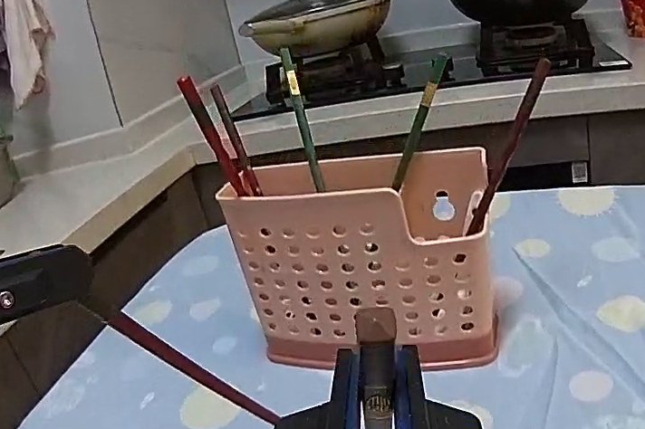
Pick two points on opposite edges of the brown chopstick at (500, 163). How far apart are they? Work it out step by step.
Real size ~ 13.0 cm
Opposite edges: (470, 234), (546, 58)
Size in pixels = sqrt((546 - 470)**2 + (234 - 58)**2) = 192 px
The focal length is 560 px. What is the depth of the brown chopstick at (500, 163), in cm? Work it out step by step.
Distance = focal length * real size / size in pixels = 560 * 13.0 / 192 = 37.9 cm
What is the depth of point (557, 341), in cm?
39.8
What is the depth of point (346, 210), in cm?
35.6
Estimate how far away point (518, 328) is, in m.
0.424
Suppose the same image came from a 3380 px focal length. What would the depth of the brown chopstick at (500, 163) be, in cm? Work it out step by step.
Distance = focal length * real size / size in pixels = 3380 * 13.0 / 192 = 228.9 cm
